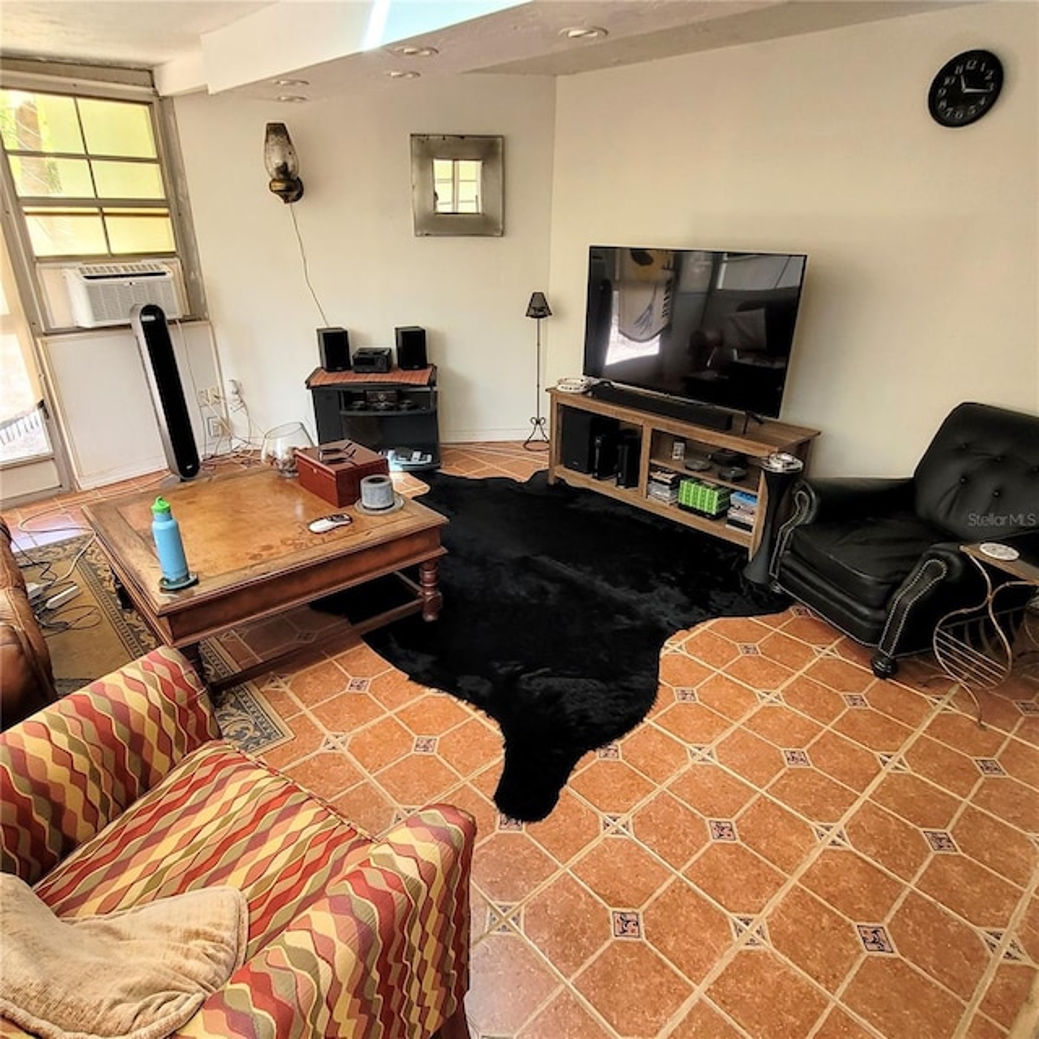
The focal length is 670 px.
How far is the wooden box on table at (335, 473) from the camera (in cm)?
273.6
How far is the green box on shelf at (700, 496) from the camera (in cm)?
354.0
